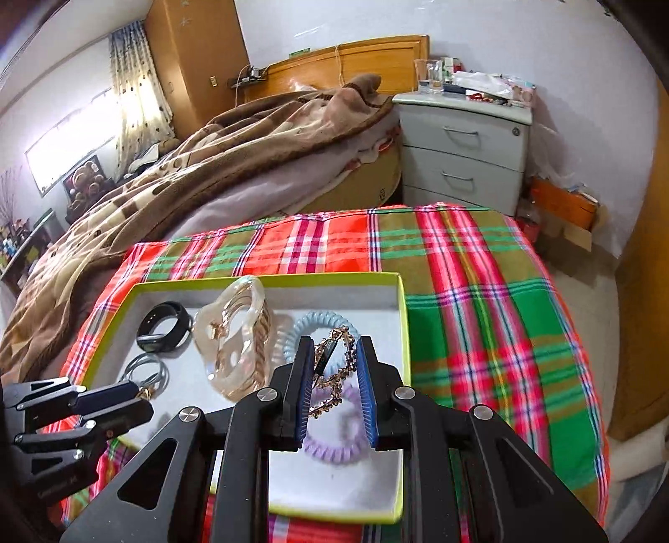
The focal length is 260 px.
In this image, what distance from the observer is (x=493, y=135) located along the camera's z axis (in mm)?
497

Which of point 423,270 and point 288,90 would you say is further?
point 288,90

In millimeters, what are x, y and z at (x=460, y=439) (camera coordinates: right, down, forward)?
(40, 50, 62)

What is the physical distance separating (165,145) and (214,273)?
236.7 centimetres

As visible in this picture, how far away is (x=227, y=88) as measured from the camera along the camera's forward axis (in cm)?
142.6

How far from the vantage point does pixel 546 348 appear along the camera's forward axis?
134 millimetres

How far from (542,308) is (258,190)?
0.524 meters

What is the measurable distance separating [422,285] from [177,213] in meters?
0.486

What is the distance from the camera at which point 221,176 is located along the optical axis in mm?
498

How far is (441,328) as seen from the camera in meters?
0.172

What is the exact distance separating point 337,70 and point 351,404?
4.716 ft

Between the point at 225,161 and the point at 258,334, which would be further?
the point at 225,161

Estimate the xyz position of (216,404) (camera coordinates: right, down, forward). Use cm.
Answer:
(-8.3, 8.9, 15.6)

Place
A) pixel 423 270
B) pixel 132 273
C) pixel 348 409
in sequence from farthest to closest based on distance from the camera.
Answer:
pixel 132 273
pixel 423 270
pixel 348 409

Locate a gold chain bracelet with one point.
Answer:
(333,368)

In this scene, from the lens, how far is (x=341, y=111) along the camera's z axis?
64.1 centimetres

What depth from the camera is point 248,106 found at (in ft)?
3.497

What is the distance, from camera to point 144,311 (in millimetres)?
235

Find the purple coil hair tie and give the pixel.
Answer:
[335,449]
